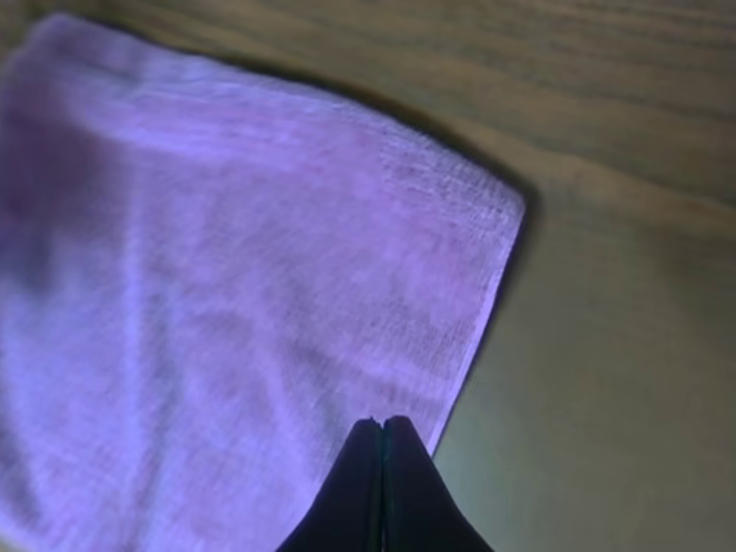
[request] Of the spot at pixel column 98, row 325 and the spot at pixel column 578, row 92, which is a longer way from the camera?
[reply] The spot at pixel column 98, row 325.
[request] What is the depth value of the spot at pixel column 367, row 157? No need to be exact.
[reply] 23 cm.
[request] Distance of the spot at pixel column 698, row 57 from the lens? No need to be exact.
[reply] 19 cm.
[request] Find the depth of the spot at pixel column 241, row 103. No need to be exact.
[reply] 24 cm.
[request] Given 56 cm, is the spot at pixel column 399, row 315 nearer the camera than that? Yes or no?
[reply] Yes.
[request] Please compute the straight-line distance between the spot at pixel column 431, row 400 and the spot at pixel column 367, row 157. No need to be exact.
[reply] 11 cm.
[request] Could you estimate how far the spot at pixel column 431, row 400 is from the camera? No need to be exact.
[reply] 22 cm.
